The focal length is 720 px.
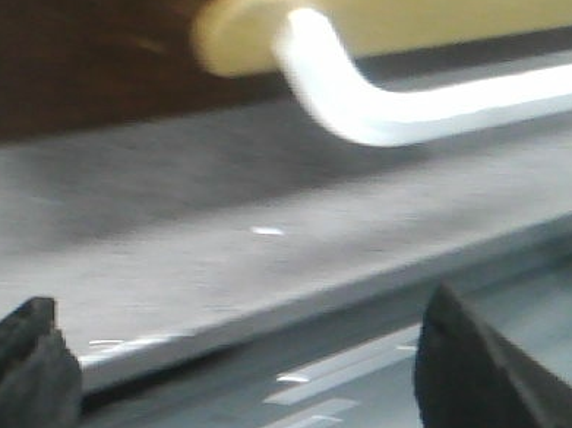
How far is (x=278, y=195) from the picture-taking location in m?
0.311

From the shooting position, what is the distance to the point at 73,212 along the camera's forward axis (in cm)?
27.8

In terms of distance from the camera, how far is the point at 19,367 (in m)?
0.090

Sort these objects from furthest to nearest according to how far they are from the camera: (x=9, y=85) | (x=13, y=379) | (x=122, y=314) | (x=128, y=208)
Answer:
(x=128, y=208) > (x=122, y=314) > (x=9, y=85) > (x=13, y=379)

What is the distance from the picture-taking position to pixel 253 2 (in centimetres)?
14.7

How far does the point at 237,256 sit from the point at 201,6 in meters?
0.157

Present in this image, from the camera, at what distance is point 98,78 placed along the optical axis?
15.4cm

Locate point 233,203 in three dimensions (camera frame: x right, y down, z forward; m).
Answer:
(-0.022, -0.004, 0.302)

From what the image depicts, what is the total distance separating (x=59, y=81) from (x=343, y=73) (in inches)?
2.40

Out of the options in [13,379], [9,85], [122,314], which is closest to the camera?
[13,379]

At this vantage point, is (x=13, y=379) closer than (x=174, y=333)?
Yes

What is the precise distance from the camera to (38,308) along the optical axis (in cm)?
10.0

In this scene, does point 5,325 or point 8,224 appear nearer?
point 5,325

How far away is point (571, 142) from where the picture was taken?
384 mm

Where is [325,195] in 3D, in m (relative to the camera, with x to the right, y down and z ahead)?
(0.017, -0.008, 0.318)

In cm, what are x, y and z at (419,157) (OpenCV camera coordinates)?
(6.4, -2.7, 34.6)

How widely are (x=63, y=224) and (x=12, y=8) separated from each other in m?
0.156

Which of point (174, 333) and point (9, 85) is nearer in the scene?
point (9, 85)

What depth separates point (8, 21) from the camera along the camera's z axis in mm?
130

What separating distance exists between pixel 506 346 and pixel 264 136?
237 mm

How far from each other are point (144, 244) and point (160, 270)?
0.013 m

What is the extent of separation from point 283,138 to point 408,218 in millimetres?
67

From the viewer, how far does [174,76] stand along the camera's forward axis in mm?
164
